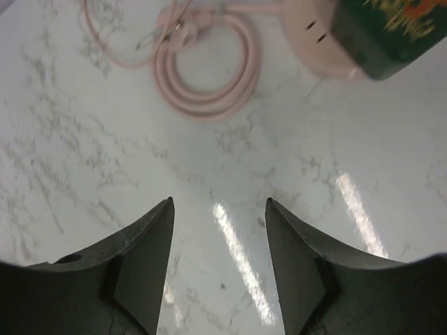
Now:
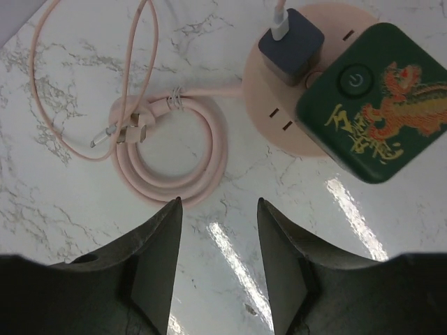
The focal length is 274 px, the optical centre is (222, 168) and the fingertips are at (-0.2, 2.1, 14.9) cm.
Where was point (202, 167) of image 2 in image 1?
[234, 83]
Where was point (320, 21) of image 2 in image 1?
out of view
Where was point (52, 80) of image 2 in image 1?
out of view
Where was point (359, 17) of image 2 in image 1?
out of view
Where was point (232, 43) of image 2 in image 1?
out of view
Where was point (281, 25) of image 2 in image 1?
out of view
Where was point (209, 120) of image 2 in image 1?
[247, 36]
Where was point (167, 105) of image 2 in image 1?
[210, 16]
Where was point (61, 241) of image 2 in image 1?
[92, 149]
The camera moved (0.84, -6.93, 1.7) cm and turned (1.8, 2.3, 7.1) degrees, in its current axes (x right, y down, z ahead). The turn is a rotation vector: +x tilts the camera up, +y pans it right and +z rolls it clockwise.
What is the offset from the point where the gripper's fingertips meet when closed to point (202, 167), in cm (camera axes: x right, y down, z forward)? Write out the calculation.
Same point in image 1: (234, 83)
Lens distortion: small
With the camera's turn undone = (234, 83) rotated by (-1.8, -2.3, -7.1) degrees = (213, 92)
Shift in y = 92 - 167 = -75 px
Pixels from centre = 92 - 168 = -76 px
Depth = (focal length · move down - pixels from centre · move ahead) / shift = (274 · (-6.93) - (-76) · 1.7) / (-75) = (-1898.82 - (-129.2)) / (-75) = -1769.62 / (-75) = 23.6 cm
Right of the camera = (x - centre x) · depth / focal length = (202 - 222) · 23.6 / 274 = -1.7 cm
Down from the camera = (y - centre y) · depth / focal length = (167 - 168) · 23.6 / 274 = -0.1 cm
Offset = (right, down, depth) - fingertips = (-1.7, -0.1, 23.6) - (-0.2, 2.1, 14.9) = (-1.5, -2.2, 8.7) cm
Between the fingers? no
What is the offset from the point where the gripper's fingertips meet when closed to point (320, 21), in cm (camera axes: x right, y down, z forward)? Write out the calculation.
Same point in image 1: out of view, so can't triangulate
Depth ≈ 17.7 cm
Right of the camera = (x - centre x) · depth / focal length = (320 - 222) · 17.7 / 274 = 6.3 cm
Down from the camera = (y - centre y) · depth / focal length = (21 - 168) · 17.7 / 274 = -9.5 cm
Offset = (right, down, depth) - fingertips = (6.3, -9.5, 17.7) - (-0.2, 2.1, 14.9) = (6.5, -11.6, 2.8) cm
Between the fingers? no
